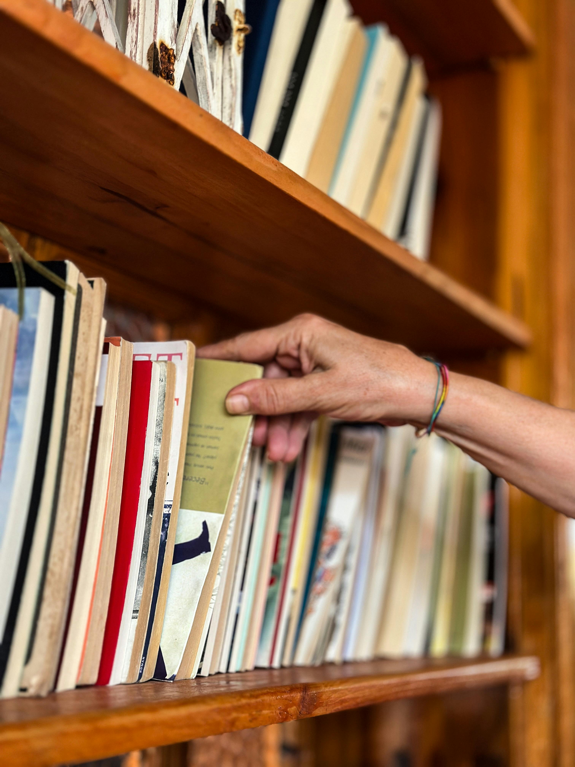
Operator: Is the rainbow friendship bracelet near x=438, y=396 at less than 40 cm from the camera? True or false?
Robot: False
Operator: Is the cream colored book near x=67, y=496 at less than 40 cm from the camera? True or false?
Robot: False
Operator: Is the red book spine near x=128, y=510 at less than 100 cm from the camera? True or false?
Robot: True
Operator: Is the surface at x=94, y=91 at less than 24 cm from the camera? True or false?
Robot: False
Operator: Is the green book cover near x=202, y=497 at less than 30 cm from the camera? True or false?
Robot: False
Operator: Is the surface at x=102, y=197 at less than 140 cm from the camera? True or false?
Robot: True
